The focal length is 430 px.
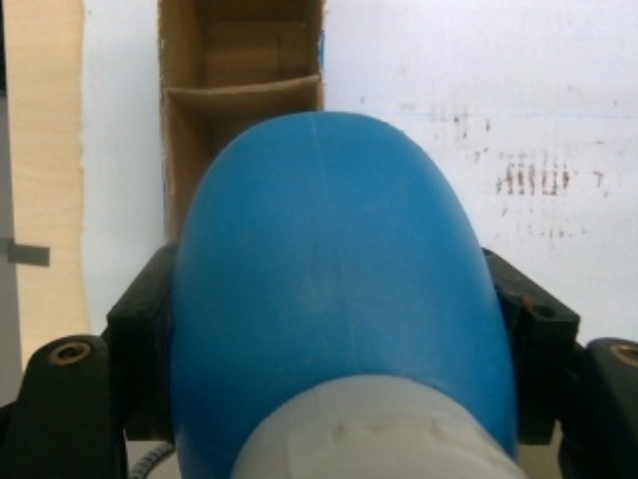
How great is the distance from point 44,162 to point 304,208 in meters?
0.443

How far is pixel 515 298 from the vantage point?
0.086m

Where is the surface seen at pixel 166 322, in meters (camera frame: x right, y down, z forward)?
(-0.028, 0.015, 0.076)

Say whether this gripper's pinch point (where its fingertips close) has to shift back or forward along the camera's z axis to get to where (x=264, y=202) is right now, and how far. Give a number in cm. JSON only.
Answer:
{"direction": "back", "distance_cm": 3.4}

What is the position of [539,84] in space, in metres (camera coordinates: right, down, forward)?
(0.213, -0.151, 0.440)

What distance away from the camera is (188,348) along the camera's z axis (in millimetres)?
73

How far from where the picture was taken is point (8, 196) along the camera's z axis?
0.941 meters

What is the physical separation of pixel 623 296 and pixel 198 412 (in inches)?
20.64

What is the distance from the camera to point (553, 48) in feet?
1.436

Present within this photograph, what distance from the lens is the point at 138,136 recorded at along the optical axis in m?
0.409

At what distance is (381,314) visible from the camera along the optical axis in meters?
0.069

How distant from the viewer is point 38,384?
59 mm

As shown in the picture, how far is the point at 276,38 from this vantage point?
408mm

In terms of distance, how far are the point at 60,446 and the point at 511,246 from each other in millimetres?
466

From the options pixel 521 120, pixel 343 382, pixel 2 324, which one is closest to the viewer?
pixel 343 382

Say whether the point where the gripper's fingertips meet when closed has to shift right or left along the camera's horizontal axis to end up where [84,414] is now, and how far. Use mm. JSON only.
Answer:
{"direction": "left", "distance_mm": 31}

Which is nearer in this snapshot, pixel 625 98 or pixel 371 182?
pixel 371 182

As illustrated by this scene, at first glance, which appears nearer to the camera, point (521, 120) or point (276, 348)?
point (276, 348)

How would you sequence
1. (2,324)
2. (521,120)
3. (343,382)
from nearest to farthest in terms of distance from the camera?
(343,382), (521,120), (2,324)

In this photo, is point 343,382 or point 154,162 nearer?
point 343,382

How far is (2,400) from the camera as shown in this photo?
100.3cm

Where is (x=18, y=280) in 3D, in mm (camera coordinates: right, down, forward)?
(-319, 44, 428)

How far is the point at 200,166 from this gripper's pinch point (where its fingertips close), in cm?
26.3

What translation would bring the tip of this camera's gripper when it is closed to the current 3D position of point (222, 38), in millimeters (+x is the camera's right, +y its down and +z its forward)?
(-92, -197, 289)

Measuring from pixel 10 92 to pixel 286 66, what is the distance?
0.917 ft

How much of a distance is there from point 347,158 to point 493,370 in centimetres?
4.5

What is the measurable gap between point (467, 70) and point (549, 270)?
21.8 centimetres
